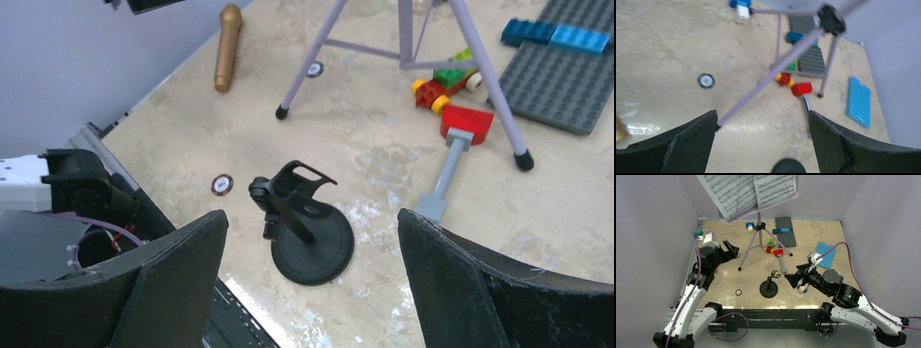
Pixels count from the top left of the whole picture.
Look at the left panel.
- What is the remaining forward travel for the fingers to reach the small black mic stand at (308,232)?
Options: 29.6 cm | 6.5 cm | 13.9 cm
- 13.9 cm
